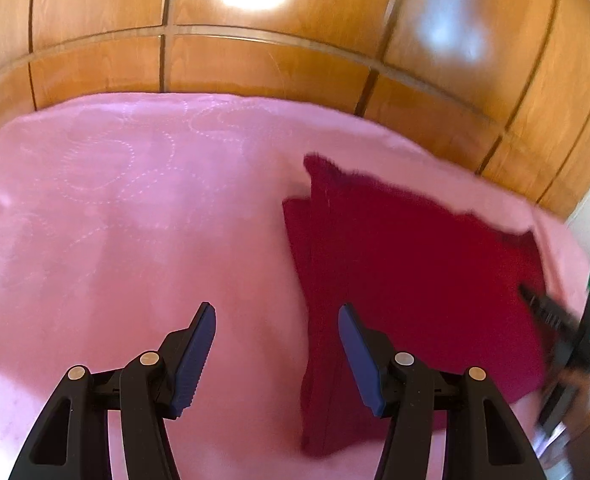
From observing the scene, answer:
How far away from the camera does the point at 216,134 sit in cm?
30.2

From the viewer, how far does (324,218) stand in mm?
219

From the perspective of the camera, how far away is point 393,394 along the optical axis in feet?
0.209

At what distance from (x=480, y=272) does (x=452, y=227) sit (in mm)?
63

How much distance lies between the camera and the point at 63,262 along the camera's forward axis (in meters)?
0.146

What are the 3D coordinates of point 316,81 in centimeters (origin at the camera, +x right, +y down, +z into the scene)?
(4.2, -28.8, 41.3)

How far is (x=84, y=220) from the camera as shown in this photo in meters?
0.177

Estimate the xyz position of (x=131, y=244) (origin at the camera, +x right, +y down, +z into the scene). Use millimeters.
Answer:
(-128, 3, 177)

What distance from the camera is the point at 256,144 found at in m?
0.305

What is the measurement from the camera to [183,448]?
0.099 meters

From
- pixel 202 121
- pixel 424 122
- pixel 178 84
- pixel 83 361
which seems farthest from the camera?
pixel 424 122

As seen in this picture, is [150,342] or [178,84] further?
[178,84]

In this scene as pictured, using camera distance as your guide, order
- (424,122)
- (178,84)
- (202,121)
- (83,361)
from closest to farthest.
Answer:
1. (83,361)
2. (202,121)
3. (178,84)
4. (424,122)

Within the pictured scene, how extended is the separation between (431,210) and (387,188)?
0.206ft

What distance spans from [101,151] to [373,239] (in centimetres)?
32.3

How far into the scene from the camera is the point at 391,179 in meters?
0.346

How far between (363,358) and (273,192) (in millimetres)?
199

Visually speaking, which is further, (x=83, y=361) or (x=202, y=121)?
(x=202, y=121)

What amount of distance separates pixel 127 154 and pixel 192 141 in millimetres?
82

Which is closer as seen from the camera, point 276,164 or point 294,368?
point 294,368

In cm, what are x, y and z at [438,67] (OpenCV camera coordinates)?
(28.8, -33.7, 37.2)

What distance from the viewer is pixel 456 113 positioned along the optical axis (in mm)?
444

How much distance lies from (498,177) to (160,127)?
0.813 m
